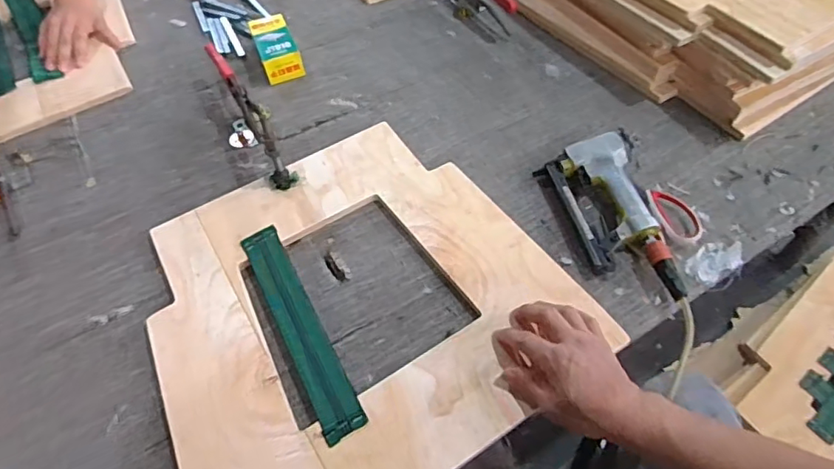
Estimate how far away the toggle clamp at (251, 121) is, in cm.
82.7
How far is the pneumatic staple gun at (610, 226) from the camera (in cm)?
72.6
